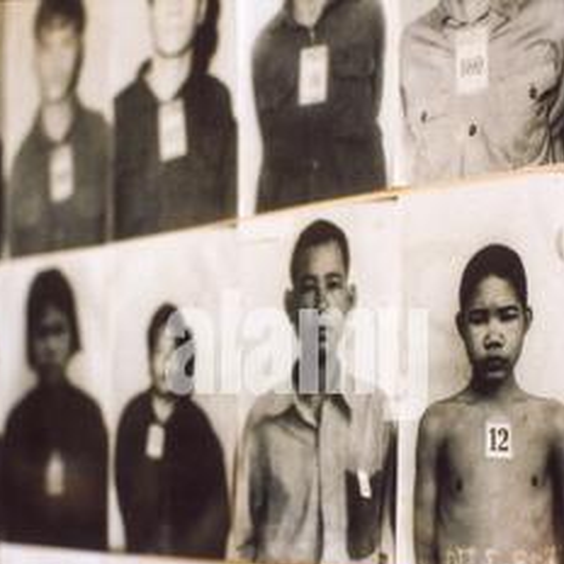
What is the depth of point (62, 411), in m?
1.14
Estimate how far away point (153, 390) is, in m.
1.08
